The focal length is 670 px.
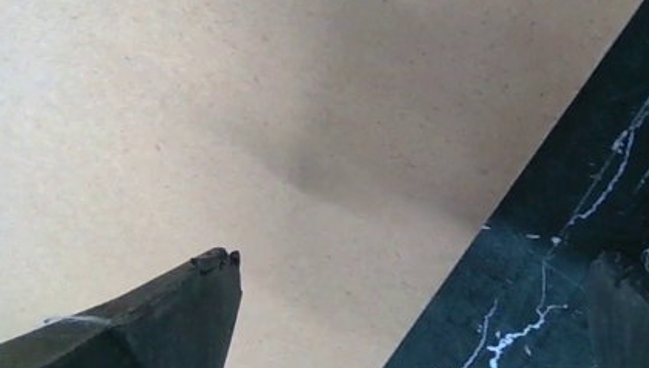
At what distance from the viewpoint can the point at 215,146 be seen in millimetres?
185

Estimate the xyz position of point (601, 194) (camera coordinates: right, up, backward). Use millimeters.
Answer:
(58, -2, -134)

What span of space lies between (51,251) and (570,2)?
207 millimetres

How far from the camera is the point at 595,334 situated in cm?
13.5

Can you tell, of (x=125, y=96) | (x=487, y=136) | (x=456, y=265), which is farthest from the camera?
(x=125, y=96)

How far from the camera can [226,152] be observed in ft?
0.601

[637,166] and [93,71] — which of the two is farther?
[93,71]

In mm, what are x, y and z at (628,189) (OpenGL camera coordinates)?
(63, -1, -130)

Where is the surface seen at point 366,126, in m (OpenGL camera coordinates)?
(0.010, 0.013, -0.155)

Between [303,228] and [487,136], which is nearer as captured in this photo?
[487,136]

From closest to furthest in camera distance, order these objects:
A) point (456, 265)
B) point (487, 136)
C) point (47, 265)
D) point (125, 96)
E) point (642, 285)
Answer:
point (642, 285) < point (487, 136) < point (456, 265) < point (125, 96) < point (47, 265)

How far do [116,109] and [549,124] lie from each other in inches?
4.84

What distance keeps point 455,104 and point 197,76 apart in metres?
0.069

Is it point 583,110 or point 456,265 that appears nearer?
point 583,110

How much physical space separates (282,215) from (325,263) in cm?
1.7

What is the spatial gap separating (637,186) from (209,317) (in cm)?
9.0

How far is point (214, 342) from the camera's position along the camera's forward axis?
0.138 m

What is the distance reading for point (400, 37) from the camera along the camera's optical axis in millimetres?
139

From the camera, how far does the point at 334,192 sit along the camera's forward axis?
0.557 feet

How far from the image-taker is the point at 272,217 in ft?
0.611

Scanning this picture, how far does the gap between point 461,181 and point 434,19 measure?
0.037 m

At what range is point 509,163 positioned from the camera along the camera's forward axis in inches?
5.51

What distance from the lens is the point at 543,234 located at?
0.146 meters
